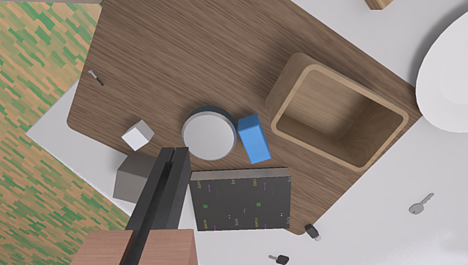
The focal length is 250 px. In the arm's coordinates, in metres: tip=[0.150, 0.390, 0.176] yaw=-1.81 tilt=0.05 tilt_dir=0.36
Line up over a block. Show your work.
Block: pixel (254, 138)
Where the gripper would land: (214, 68)
Offset right in the image ≈ 0.058 m
Offset up in the image ≈ -0.093 m
Image right, in the arm's axes = (cos(yaw), sin(yaw)) = (cos(-1.81), sin(-1.81)) = (-0.237, -0.972)
Image up, in the arm's axes = (-sin(yaw), cos(yaw)) = (0.972, -0.237)
Move = offset right × image right + offset up × image up = 0.058 × (-0.237, -0.972) + (-0.093) × (0.972, -0.237) = (-0.104, -0.034) m
New position = tip + move = (0.150, 0.390) + (-0.104, -0.034) = (0.046, 0.356) m
Distance to move = √((-0.104)² + (-0.034)²) = 0.109 m
Lined up before moving (within 0.02 m)? 0.109 ≥ 0.02, so no
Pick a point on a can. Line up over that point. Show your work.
Can: pixel (209, 133)
Where the gripper would land: (214, 68)
Offset right in the image ≈ -0.008 m
Offset up in the image ≈ -0.089 m
Image right, in the arm's axes = (cos(yaw), sin(yaw)) = (cos(-1.81), sin(-1.81)) = (-0.237, -0.972)
Image up, in the arm's axes = (-sin(yaw), cos(yaw)) = (0.972, -0.237)
Move = offset right × image right + offset up × image up = -0.008 × (-0.237, -0.972) + (-0.089) × (0.972, -0.237) = (-0.085, 0.029) m
New position = tip + move = (0.150, 0.390) + (-0.085, 0.029) = (0.065, 0.419) m
Distance to move = √((-0.085)² + 0.029²) = 0.090 m
Lined up before moving (within 0.02 m)? 0.090 ≥ 0.02, so no
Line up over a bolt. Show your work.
Bolt: pixel (95, 77)
Where the gripper would land: (214, 68)
Offset right in the image ≈ -0.179 m
Offset up in the image ≈ -0.010 m
Image right, in the arm's axes = (cos(yaw), sin(yaw)) = (cos(-1.81), sin(-1.81)) = (-0.237, -0.972)
Image up, in the arm's axes = (-sin(yaw), cos(yaw)) = (0.972, -0.237)
Move = offset right × image right + offset up × image up = -0.179 × (-0.237, -0.972) + (-0.010) × (0.972, -0.237) = (0.033, 0.176) m
New position = tip + move = (0.150, 0.390) + (0.033, 0.176) = (0.183, 0.566) m
Distance to move = √(0.033² + 0.176²) = 0.179 m
Lined up before moving (within 0.02 m)? 0.179 ≥ 0.02, so no
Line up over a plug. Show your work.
Plug: pixel (312, 232)
Where the gripper would land: (214, 68)
Offset right in the image ≈ 0.178 m
Offset up in the image ≈ -0.317 m
Image right, in the arm's axes = (cos(yaw), sin(yaw)) = (cos(-1.81), sin(-1.81)) = (-0.237, -0.972)
Image up, in the arm's axes = (-sin(yaw), cos(yaw)) = (0.972, -0.237)
Move = offset right × image right + offset up × image up = 0.178 × (-0.237, -0.972) + (-0.317) × (0.972, -0.237) = (-0.350, -0.098) m
New position = tip + move = (0.150, 0.390) + (-0.350, -0.098) = (-0.200, 0.292) m
Distance to move = √((-0.350)² + (-0.098)²) = 0.363 m
Lined up before moving (within 0.02 m)? 0.363 ≥ 0.02, so no
